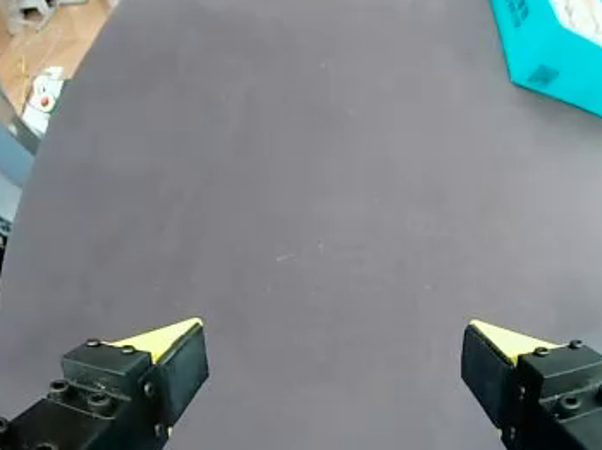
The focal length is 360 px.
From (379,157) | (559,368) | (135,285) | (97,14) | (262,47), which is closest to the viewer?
(559,368)

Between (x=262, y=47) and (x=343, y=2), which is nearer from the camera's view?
(x=262, y=47)

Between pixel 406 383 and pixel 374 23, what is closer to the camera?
pixel 406 383

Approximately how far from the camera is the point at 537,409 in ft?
0.20

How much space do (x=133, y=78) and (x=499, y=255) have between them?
51.2 centimetres

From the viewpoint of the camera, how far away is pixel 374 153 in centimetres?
40.3

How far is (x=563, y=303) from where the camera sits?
0.36 metres

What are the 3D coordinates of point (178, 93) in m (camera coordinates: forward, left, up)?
(0.412, 0.156, 0.160)

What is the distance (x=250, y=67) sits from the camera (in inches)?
16.87

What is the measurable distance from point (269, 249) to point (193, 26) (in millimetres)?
340

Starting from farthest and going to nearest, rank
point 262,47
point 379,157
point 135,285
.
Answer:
point 262,47, point 379,157, point 135,285

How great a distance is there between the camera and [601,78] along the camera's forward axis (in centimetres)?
37.7

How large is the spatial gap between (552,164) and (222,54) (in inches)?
19.10

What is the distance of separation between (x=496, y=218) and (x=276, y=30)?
0.39m

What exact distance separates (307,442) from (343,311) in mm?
140

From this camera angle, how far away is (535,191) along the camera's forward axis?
0.40 m

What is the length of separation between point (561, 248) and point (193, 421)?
0.48m

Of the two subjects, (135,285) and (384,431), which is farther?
(135,285)

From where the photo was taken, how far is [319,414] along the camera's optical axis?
1.050ft

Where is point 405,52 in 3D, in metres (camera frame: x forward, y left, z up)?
(0.454, -0.144, 0.243)

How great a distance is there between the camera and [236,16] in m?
0.46

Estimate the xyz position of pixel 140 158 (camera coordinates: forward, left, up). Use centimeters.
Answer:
(38.4, 18.7, 7.2)

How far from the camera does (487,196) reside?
0.40m
